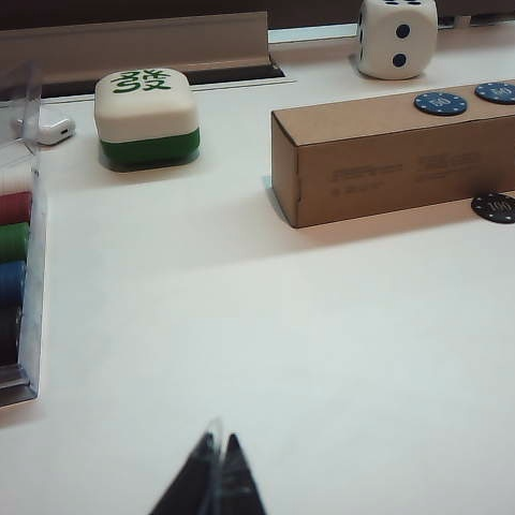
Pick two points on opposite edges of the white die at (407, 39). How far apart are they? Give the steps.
True size ≈ 8.8 cm
Edges: (358, 39), (436, 39)
Size in pixels = 436 - 358 = 78 px
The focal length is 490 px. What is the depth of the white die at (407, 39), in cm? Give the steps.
Distance = focal length × true size / size in pixels = 490 × 8.8 / 78 = 55.3 cm
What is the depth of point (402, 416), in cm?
24.3
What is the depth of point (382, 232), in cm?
36.1
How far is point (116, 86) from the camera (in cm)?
42.9
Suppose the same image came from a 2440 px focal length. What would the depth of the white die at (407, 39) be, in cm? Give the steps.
Distance = focal length × true size / size in pixels = 2440 × 8.8 / 78 = 275.3 cm
